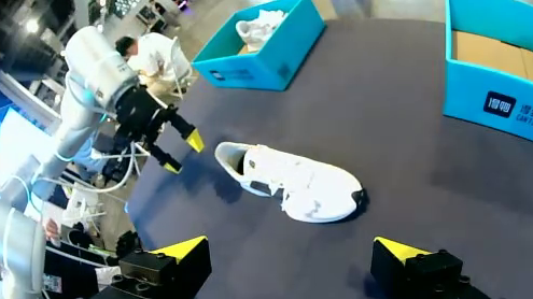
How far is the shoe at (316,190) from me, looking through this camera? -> 0.361 m
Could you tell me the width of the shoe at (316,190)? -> 0.090 m
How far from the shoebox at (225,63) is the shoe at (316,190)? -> 0.466 m
